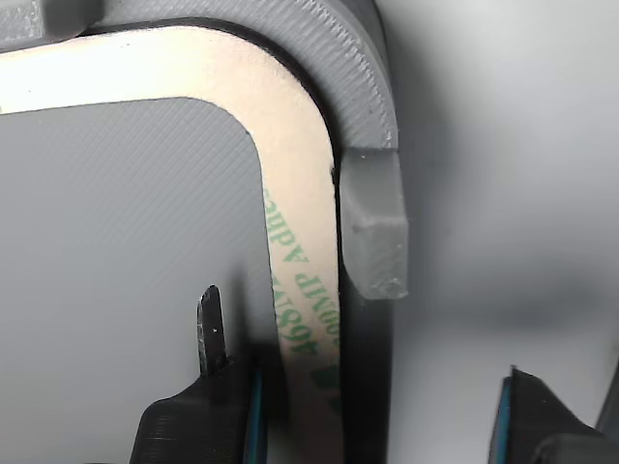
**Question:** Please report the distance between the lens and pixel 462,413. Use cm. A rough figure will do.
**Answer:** 20

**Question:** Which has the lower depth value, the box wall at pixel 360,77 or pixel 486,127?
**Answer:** box wall at pixel 360,77

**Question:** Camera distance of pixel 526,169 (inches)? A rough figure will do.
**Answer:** 6

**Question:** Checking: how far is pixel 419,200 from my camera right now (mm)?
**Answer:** 156

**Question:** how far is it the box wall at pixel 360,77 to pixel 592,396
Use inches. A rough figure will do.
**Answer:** 6

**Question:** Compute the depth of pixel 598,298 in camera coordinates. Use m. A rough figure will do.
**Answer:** 0.17

